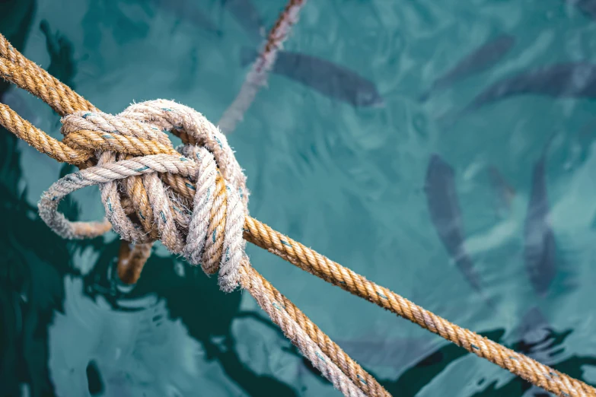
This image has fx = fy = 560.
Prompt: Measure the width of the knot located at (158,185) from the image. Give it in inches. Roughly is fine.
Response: 6

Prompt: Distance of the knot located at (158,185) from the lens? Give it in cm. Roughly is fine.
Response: 54

